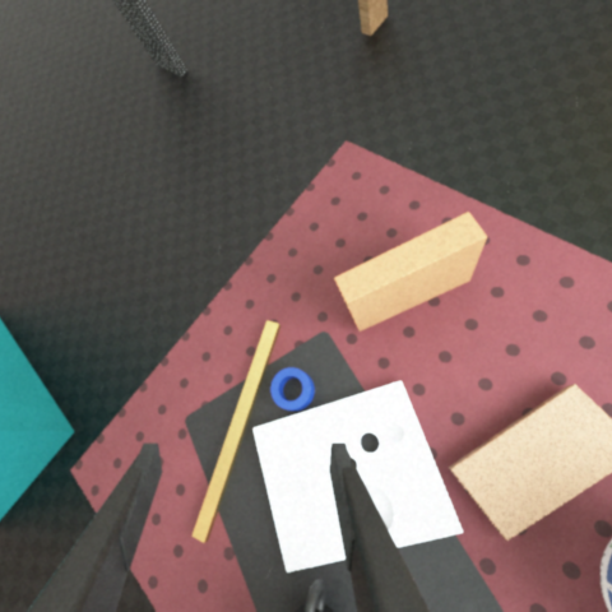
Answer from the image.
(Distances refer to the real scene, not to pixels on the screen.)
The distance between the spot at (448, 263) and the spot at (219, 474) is 373 mm.
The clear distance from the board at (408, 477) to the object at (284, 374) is 5 mm.
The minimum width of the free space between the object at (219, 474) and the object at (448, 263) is 97 mm.
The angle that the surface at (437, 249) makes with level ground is 0 degrees.
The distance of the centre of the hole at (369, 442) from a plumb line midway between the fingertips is 18 mm.
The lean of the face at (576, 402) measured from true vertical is 90 degrees.
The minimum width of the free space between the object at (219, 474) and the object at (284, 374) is 21 mm.
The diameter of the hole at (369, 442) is 24 mm.
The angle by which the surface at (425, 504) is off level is 0 degrees.
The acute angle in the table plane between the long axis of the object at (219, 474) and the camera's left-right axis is 72 degrees.
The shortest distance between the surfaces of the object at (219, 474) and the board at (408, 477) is 14 mm.
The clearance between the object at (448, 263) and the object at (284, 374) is 89 mm.
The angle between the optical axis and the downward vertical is 23 degrees.
